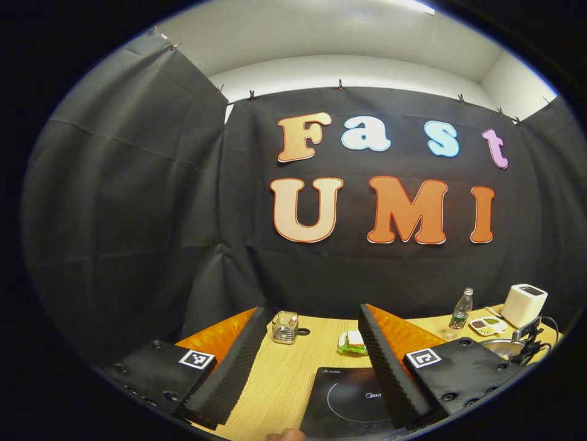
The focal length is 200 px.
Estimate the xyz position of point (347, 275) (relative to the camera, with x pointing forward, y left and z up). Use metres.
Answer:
(0.768, -0.221, -0.264)

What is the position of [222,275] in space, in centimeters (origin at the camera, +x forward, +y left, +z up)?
(85.4, 34.2, -29.2)

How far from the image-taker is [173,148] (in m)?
0.629

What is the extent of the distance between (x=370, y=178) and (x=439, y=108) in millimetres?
711

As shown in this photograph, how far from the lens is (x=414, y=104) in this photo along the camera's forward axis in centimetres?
73.3

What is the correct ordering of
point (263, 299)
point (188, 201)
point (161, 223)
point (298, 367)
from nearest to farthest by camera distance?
point (298, 367), point (161, 223), point (188, 201), point (263, 299)

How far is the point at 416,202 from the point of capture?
2.310ft

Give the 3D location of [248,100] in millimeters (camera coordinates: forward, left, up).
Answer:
(1005, 303, 859)

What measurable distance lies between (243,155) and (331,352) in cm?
104.4

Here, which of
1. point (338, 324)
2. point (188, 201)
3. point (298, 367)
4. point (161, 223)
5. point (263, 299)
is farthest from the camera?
point (263, 299)

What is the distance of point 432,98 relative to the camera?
0.700 meters

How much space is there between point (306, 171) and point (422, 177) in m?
0.529

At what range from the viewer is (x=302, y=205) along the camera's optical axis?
84.9cm

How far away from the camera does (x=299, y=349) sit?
0.486 metres

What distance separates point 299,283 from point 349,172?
0.597m

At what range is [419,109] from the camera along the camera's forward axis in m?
0.723

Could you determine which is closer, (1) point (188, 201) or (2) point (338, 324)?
(2) point (338, 324)

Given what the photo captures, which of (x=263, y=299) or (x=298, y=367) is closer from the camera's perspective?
(x=298, y=367)

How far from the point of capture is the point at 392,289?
0.709 m

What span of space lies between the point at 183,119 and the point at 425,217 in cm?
115.3

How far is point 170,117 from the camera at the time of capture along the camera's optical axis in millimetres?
576

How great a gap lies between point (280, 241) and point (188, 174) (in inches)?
20.67

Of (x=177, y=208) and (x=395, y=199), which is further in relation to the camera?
(x=395, y=199)
